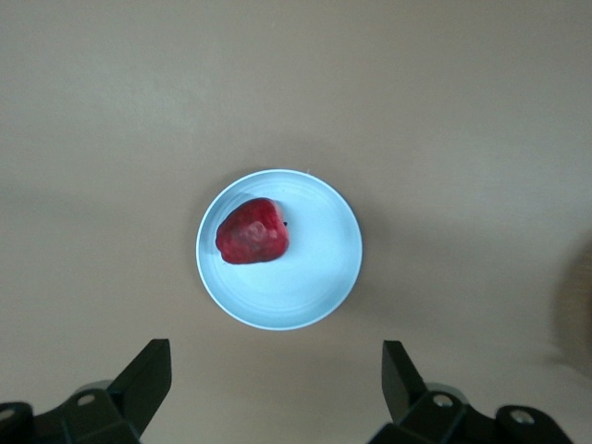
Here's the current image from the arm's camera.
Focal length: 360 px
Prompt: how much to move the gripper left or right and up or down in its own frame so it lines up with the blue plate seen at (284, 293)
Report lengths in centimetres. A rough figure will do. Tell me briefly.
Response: Shift 1 centimetre left and 5 centimetres down.

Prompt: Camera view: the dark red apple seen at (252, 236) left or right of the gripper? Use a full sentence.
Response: Horizontally, the dark red apple seen at (252, 236) is offset from the gripper to the left.

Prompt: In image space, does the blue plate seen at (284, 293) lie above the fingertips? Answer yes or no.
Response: Yes.

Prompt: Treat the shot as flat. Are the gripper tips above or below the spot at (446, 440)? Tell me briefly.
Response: The gripper tips appear above the spot at (446, 440) in the shot.

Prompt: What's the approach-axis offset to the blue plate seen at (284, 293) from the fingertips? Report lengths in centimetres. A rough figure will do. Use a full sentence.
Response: Along where the gripper points, the separation between its tips and the blue plate seen at (284, 293) is 29 centimetres.

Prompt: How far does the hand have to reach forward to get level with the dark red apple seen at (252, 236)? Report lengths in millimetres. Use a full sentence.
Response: The along-axis distance from the fingertips to the dark red apple seen at (252, 236) works out to 215 millimetres.

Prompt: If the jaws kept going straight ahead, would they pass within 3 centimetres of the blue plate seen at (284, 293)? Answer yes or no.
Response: no

